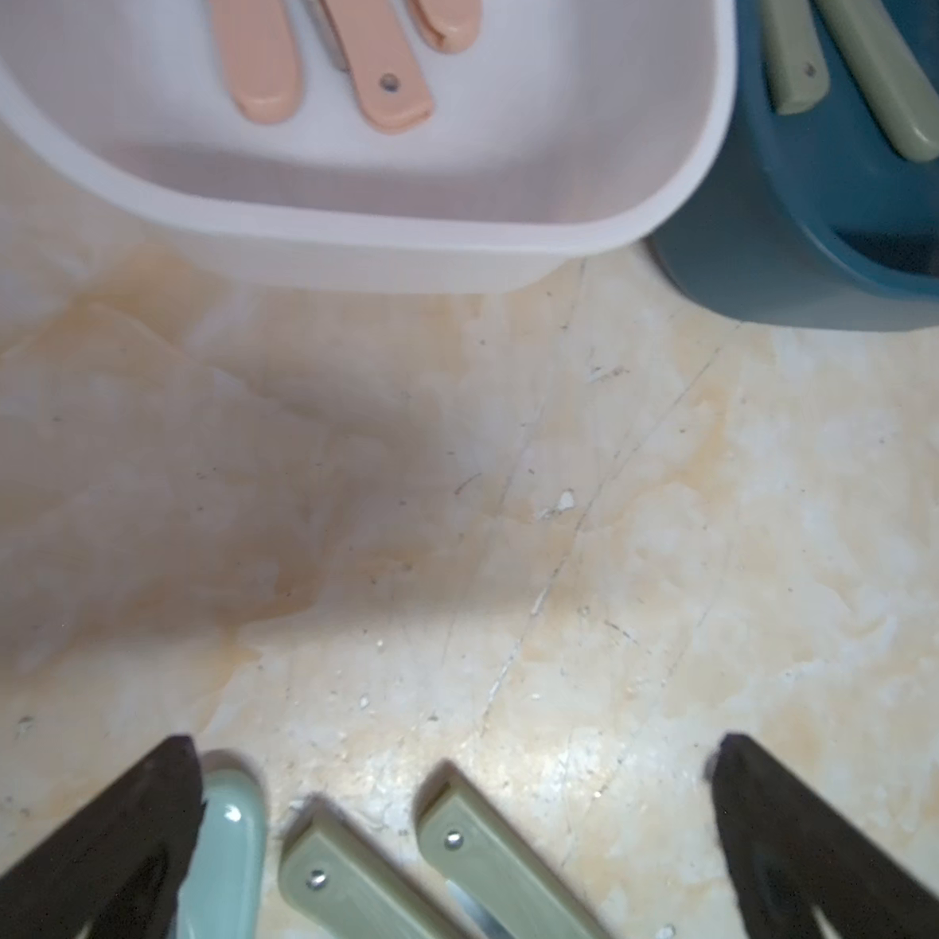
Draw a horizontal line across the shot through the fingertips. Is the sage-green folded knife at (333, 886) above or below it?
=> Below.
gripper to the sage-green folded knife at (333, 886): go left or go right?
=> Left.
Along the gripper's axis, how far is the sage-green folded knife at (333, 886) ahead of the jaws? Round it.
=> 2 cm.
